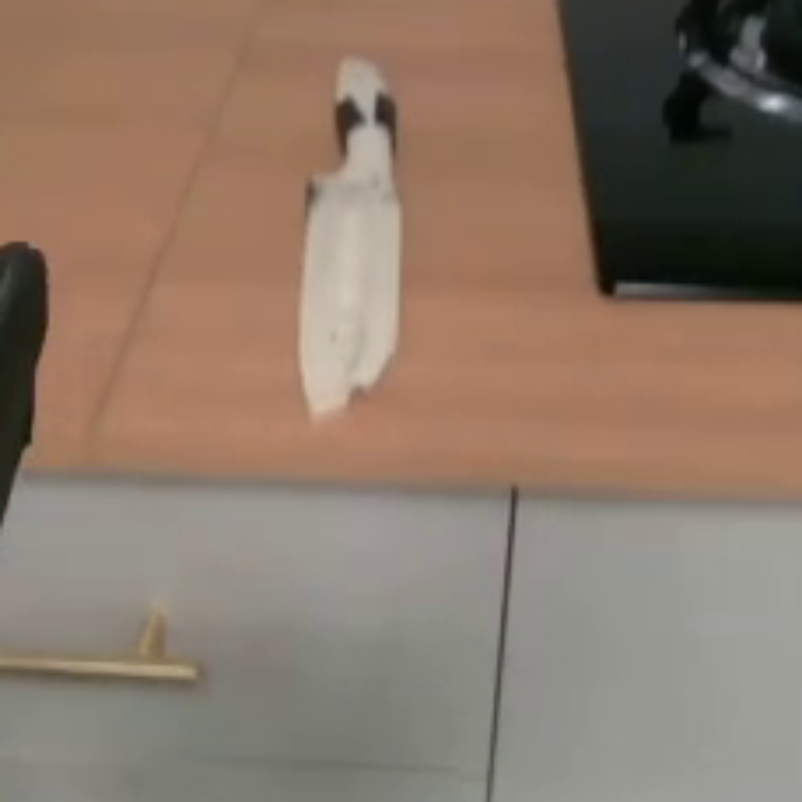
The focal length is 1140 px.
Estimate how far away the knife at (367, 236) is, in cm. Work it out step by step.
True span: about 4.3 cm
Edges: (306, 235), (401, 238)
Apparent span = sqrt((401 - 306)^2 + (238 - 235)^2) = 95 px
Distance = focal length * true span / apparent span = 1140 * 4.3 / 95 = 51.6 cm
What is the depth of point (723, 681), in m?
0.550
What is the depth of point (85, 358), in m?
0.467
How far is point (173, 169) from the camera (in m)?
0.586
